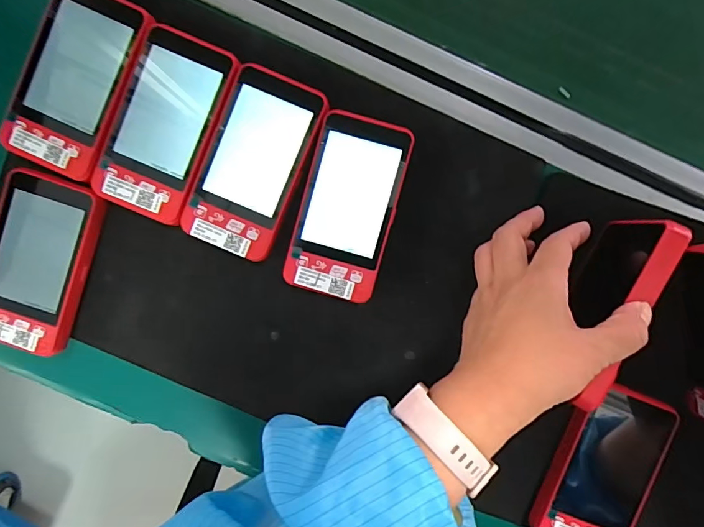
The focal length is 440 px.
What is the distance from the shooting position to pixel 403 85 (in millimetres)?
307

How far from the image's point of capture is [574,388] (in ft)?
0.734

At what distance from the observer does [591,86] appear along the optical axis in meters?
0.308

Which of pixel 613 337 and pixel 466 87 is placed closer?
pixel 613 337

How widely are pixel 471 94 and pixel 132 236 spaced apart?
0.258 m

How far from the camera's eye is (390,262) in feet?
0.994

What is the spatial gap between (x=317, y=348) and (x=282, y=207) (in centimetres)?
10.6

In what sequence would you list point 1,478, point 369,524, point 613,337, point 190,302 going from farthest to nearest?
point 1,478 > point 190,302 > point 613,337 > point 369,524

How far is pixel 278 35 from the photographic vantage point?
305 mm

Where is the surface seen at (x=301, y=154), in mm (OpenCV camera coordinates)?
(-33, -71, 284)

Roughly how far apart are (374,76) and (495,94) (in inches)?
3.43

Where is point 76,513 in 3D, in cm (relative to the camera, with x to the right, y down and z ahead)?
(-66.8, 60.6, 105.8)

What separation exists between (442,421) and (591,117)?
0.791 ft

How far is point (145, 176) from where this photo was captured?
28.9cm

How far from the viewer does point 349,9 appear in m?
0.307

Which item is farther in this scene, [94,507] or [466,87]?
[94,507]

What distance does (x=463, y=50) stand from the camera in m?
0.308

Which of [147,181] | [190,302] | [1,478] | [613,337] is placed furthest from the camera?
[1,478]

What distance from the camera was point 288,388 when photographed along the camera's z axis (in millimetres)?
316

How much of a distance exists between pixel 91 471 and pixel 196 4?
118.7 centimetres

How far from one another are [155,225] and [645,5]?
371 millimetres

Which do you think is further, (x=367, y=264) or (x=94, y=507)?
(x=94, y=507)

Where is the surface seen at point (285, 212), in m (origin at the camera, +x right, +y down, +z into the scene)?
(-0.044, -0.034, 0.287)
